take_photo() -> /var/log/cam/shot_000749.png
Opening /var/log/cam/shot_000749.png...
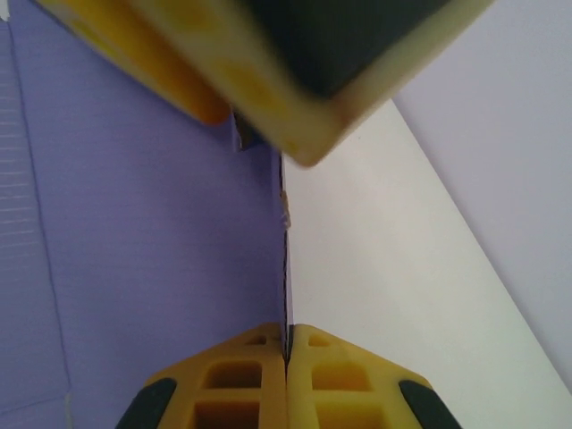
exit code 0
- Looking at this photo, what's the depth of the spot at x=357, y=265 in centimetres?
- 30.2 cm
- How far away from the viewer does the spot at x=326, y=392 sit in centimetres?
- 6.0 cm
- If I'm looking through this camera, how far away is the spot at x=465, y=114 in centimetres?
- 41.4 cm
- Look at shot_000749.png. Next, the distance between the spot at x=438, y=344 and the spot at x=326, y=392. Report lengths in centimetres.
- 32.3 cm
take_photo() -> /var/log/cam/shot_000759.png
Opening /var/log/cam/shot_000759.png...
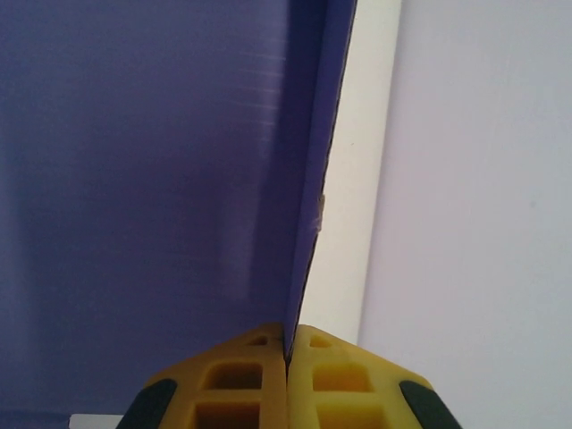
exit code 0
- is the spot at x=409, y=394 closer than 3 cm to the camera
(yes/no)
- No
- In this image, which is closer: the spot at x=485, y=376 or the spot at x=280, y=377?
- The spot at x=280, y=377
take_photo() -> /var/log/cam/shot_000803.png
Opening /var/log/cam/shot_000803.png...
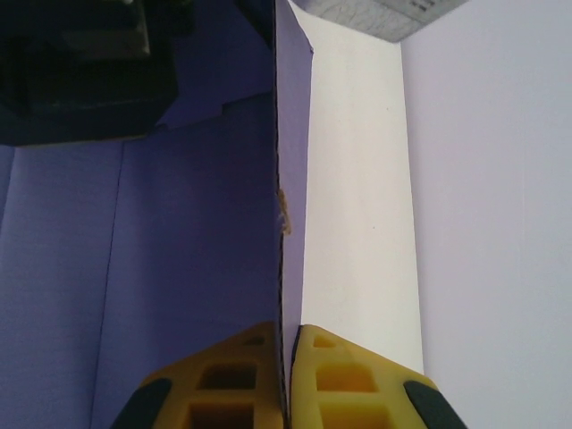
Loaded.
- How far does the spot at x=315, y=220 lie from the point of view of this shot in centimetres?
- 28.4 cm
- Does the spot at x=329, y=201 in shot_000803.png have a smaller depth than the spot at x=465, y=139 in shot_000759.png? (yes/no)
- Yes
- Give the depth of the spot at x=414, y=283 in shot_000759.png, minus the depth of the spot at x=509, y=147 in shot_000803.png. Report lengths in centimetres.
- 11.3 cm
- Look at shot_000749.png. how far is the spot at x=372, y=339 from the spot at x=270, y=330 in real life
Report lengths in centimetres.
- 22.5 cm
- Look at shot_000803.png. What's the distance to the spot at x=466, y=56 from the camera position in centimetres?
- 38.5 cm
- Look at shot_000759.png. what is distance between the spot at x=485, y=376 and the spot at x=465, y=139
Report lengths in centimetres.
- 32.6 cm
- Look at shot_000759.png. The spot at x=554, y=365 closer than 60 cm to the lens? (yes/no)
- Yes
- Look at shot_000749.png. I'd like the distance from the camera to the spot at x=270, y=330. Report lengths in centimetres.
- 8.6 cm
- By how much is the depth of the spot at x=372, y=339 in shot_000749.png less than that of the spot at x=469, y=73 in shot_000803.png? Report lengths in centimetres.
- 10.2 cm
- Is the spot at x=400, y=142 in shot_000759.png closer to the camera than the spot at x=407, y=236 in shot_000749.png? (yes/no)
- No
